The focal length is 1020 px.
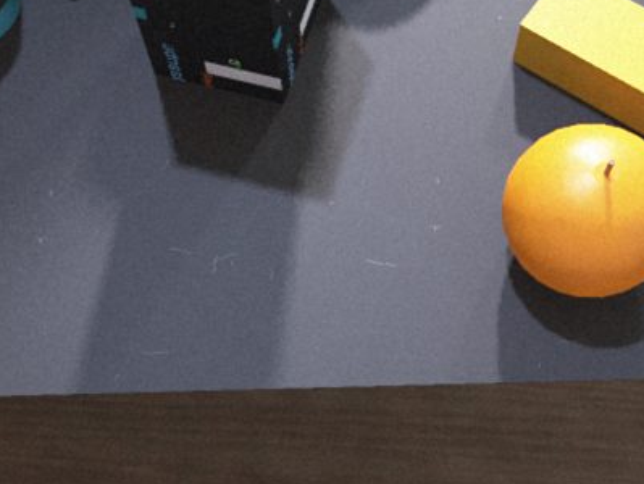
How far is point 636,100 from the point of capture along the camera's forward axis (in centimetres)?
46.8

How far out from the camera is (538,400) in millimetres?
1080

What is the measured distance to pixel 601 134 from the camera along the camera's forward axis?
0.415 m

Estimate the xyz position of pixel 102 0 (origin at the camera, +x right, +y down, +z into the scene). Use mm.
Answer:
(-114, -125, 528)

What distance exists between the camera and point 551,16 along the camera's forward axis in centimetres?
47.8

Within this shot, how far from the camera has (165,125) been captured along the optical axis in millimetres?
497

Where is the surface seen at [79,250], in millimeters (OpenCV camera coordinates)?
(-111, 4, 471)

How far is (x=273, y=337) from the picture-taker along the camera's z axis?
0.451 meters

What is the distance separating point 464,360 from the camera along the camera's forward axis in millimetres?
443

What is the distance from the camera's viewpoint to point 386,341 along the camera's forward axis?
1.470 feet

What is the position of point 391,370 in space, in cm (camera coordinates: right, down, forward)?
(3.0, 5.5, 44.3)

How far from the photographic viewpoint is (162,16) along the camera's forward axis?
458 mm
